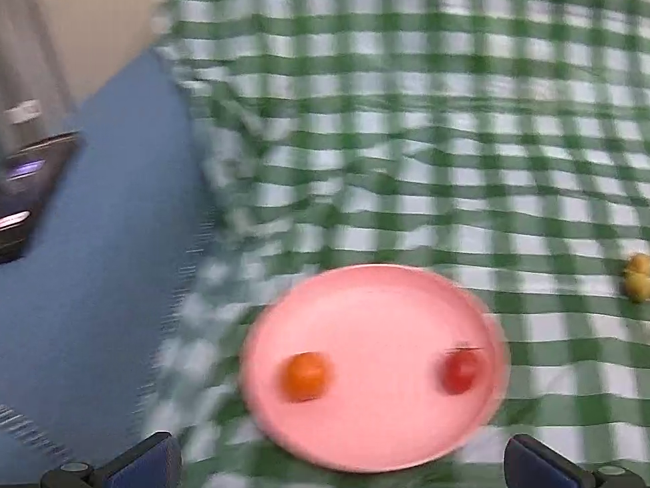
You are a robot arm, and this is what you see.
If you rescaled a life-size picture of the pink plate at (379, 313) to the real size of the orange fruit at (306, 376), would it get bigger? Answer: no
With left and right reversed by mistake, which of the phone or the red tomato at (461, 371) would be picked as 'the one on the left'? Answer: the red tomato
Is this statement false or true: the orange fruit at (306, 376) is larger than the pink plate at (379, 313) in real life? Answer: false
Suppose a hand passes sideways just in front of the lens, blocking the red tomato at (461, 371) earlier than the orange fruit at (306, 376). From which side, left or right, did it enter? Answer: right
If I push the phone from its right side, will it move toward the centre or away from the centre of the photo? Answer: away from the centre
